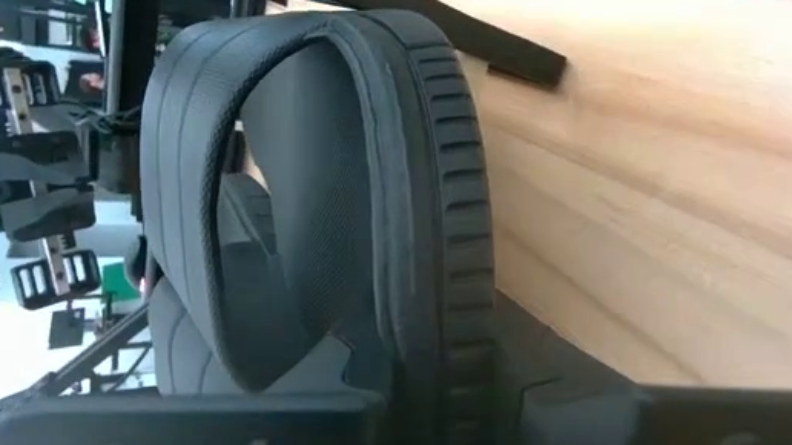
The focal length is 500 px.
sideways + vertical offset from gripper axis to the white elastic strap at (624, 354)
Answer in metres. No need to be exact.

White elastic strap not visible

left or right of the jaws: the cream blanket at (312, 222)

Not in this picture

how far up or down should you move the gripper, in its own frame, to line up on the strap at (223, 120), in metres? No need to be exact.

up by 0.03

